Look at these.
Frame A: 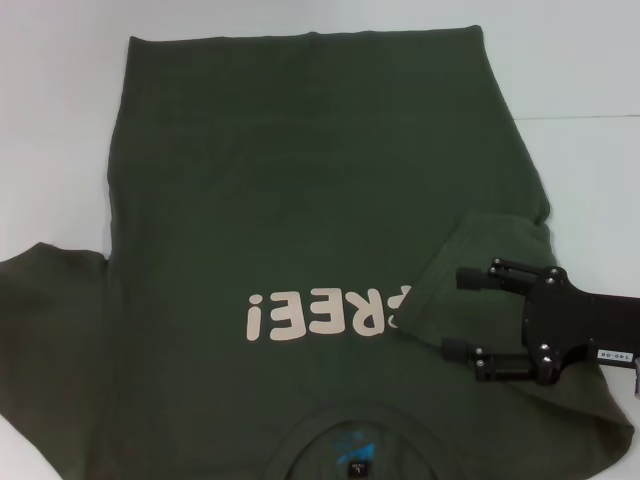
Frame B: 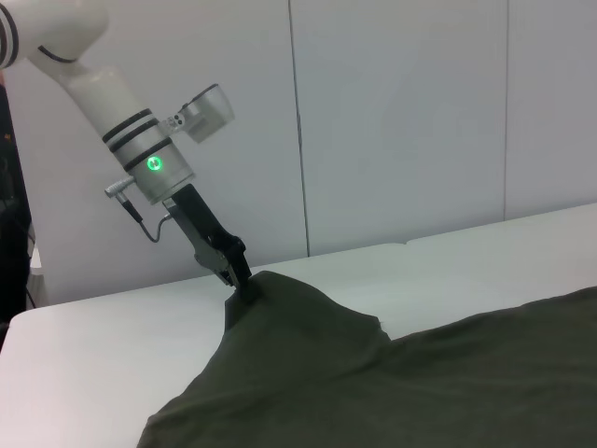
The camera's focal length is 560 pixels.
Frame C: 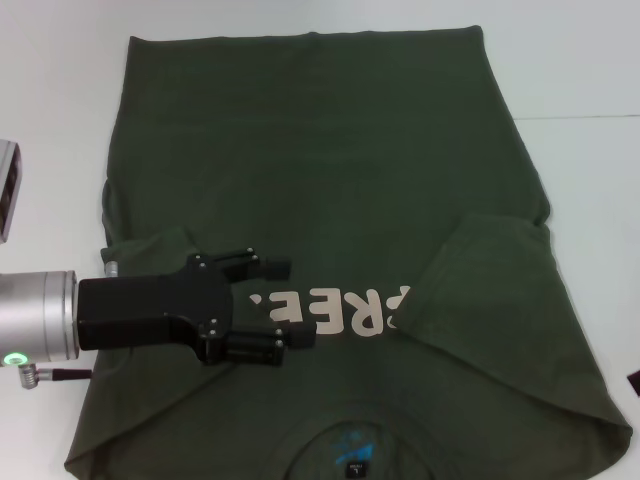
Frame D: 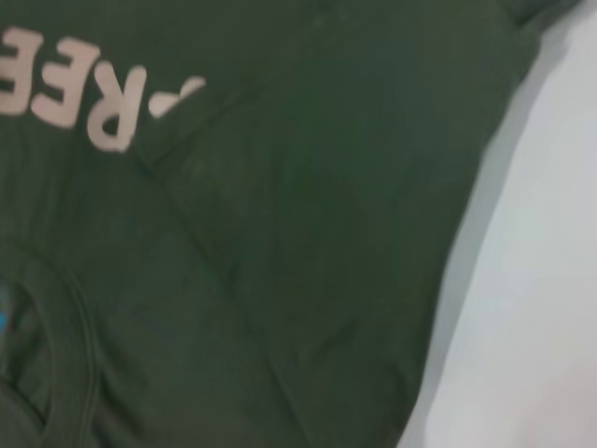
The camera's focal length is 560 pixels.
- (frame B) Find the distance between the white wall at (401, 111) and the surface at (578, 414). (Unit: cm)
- Roughly 59.8 cm in a straight line.
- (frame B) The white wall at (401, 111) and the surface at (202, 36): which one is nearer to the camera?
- The surface at (202, 36) is closer.
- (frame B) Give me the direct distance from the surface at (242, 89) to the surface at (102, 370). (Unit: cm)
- Around 44.8 cm.
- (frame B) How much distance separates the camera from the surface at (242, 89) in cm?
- It's roughly 85.0 cm from the lens.
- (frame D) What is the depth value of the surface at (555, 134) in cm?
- Roughly 27.8 cm from the viewpoint.
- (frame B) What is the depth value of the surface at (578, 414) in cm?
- 45.5 cm, roughly.
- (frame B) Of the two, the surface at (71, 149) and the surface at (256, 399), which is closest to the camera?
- Should be the surface at (256, 399).
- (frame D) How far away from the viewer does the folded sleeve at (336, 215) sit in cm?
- Roughly 29.0 cm.
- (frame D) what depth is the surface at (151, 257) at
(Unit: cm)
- Its depth is about 31.3 cm.
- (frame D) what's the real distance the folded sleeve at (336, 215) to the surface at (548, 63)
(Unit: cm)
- approx 13.1 cm
